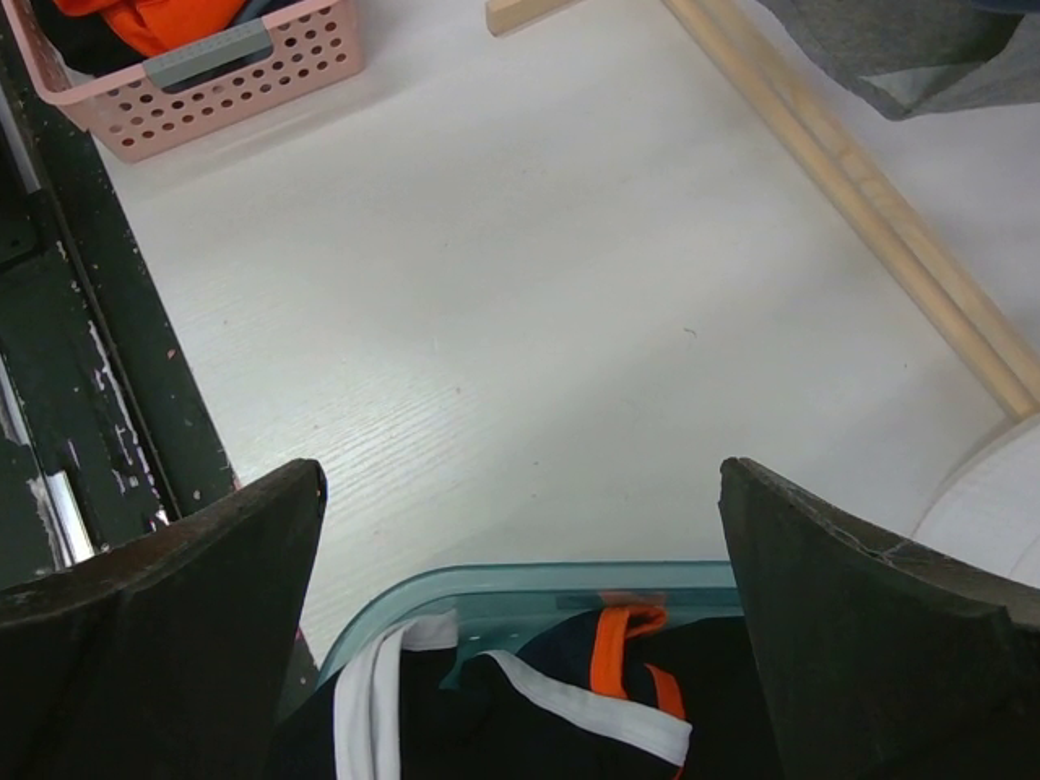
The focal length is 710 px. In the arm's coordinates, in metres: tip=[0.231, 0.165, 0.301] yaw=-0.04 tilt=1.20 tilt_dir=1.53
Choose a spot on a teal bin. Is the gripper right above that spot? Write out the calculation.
Teal bin: at (512, 600)
Spot straight below the gripper: (516, 559)
Gap right in the image ≈ -0.002 m
Gap up in the image ≈ -0.020 m
Image right, in the arm's axes = (cos(yaw), sin(yaw)) = (cos(-0.04), sin(-0.04)) = (0.999, -0.040)
Image up, in the arm's axes = (-sin(yaw), cos(yaw)) = (0.040, 0.999)
Move = gap right · image right + gap up · image up = -0.002 · (0.999, -0.040) + (-0.020) · (0.040, 0.999) = (-0.003, -0.020) m
Goal = tip + move = (0.231, 0.165) + (-0.003, -0.020) = (0.228, 0.145) m
Length of the move = √((-0.003)² + (-0.020)²) = 0.02022 m
Lined up (within 0.02 m)? 0.02022 ≥ 0.02, so no
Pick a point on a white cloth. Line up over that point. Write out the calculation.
White cloth: at (1034, 519)
Spot straight below the gripper: (516, 559)
Gap right in the image ≈ 0.303 m
Gap up in the image ≈ 0.027 m
Image right, in the arm's axes = (cos(yaw), sin(yaw)) = (cos(-0.04), sin(-0.04)) = (0.999, -0.040)
Image up, in the arm's axes = (-sin(yaw), cos(yaw)) = (0.040, 0.999)
Move = gap right · image right + gap up · image up = 0.303 · (0.999, -0.040) + 0.027 · (0.040, 0.999) = (0.304, 0.015) m
Goal = tip + move = (0.231, 0.165) + (0.304, 0.015) = (0.535, 0.180) m
Length of the move = √(0.304² + 0.015²) = 0.304 m
Lined up before moving (within 0.02 m)? 0.304 ≥ 0.02, so no
